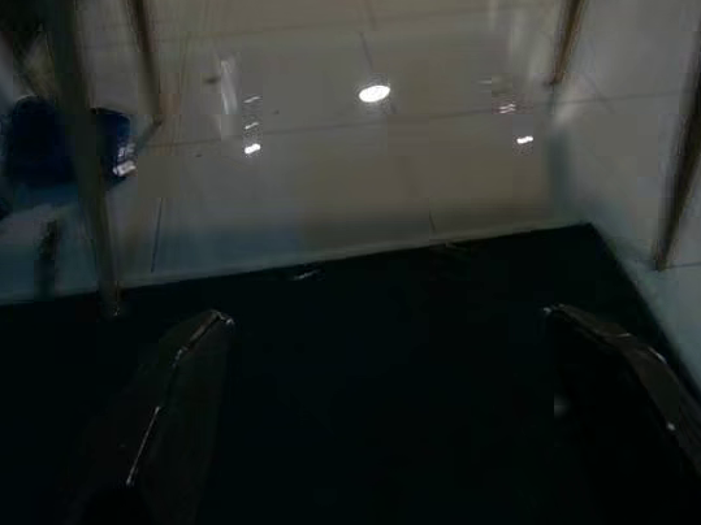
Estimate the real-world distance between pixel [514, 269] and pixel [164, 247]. 27.6 inches
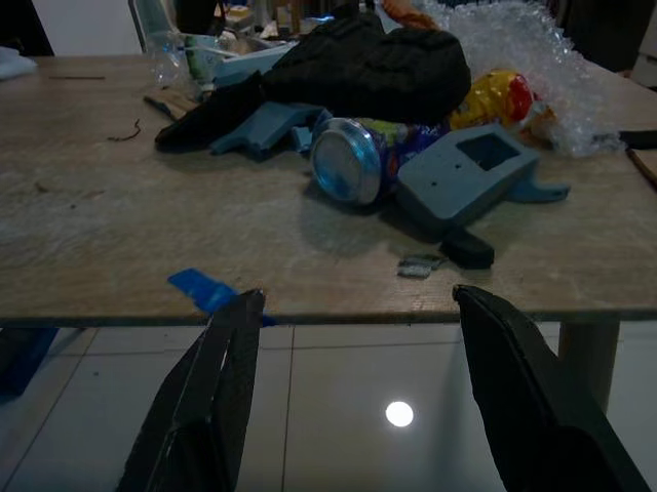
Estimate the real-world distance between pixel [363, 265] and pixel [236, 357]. 6.7 inches
